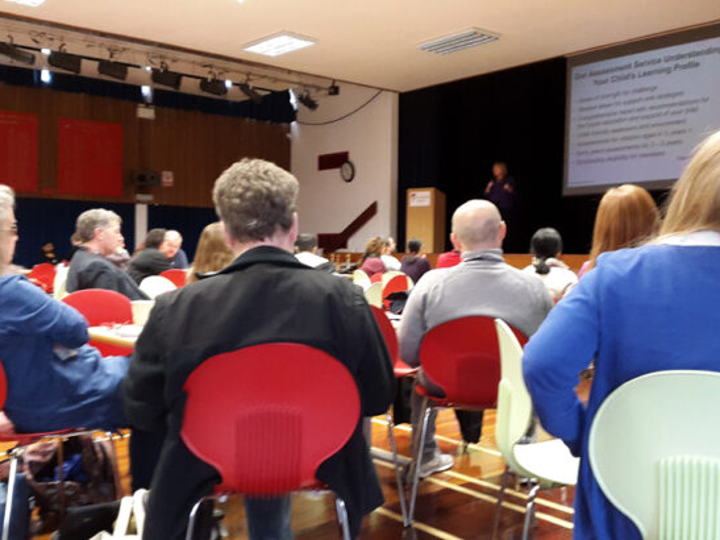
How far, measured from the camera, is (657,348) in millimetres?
1177

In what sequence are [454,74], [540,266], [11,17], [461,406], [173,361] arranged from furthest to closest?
[454,74] > [11,17] > [540,266] > [461,406] > [173,361]

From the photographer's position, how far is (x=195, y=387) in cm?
150

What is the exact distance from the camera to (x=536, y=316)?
2.71 m

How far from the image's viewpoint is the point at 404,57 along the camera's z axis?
9884 millimetres

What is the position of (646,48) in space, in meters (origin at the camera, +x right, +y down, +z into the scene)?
(3.75, -2.90, 8.56)

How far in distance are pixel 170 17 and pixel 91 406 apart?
7302 mm

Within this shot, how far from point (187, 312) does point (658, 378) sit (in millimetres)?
1004

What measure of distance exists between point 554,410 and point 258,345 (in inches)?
24.8

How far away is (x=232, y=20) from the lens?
8520mm

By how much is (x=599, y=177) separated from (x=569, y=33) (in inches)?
76.7

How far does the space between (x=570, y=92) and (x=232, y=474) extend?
356 inches

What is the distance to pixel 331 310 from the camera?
1600mm

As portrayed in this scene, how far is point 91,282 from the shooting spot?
3.80 metres

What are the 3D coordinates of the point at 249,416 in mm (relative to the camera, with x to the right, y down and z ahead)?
(-246, 328, 1517)

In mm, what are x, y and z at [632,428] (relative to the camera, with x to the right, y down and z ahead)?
(476, 277, 1146)

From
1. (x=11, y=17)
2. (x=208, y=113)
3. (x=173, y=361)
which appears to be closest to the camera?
(x=173, y=361)

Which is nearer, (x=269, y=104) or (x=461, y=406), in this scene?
(x=461, y=406)

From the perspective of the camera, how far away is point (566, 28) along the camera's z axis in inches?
329

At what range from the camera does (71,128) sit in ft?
41.9

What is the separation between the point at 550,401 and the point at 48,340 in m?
1.66

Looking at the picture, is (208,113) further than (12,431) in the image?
Yes
